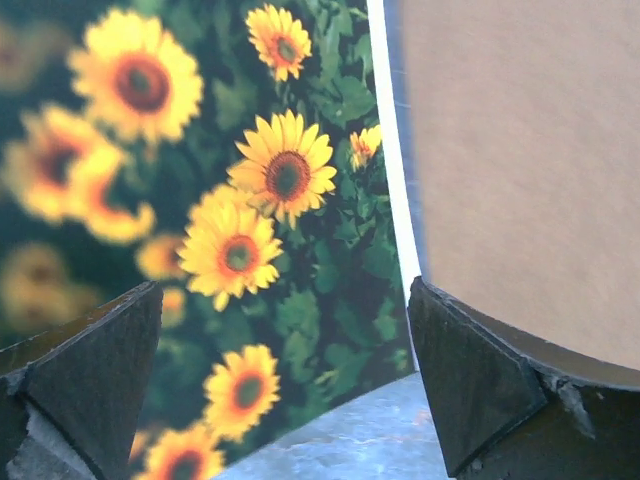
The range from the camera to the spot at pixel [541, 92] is 362 millimetres.
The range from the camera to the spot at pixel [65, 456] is 81 millimetres.
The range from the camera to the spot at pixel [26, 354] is 80 millimetres.
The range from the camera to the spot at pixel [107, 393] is 100 millimetres.
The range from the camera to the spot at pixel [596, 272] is 340 millimetres.
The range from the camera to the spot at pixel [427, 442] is 313 millimetres.
